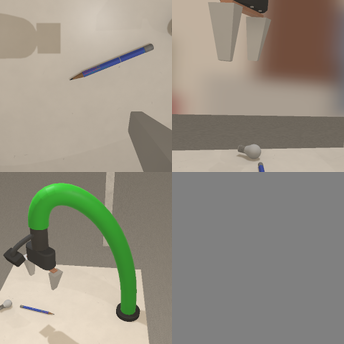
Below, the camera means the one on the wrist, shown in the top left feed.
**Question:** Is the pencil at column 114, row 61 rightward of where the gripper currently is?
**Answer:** yep

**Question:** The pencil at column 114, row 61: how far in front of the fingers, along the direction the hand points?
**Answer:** 0.207 m

